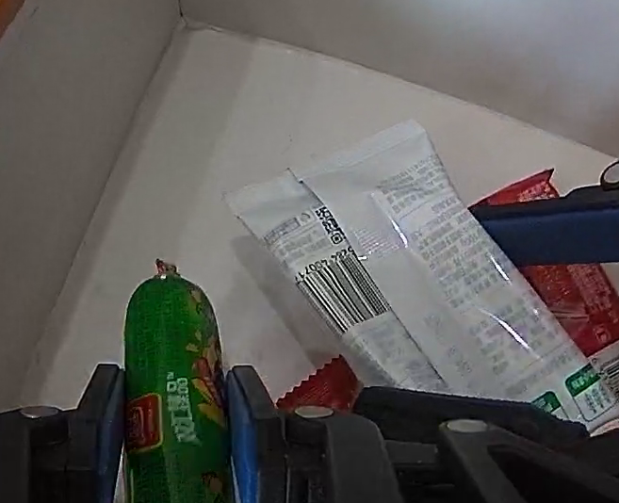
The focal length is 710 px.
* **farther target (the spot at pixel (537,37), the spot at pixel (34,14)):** The spot at pixel (537,37)
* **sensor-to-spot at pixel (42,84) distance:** 158mm
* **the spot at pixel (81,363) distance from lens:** 210mm
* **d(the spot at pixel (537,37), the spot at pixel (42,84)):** 161mm
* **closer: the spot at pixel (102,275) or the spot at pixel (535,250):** The spot at pixel (535,250)
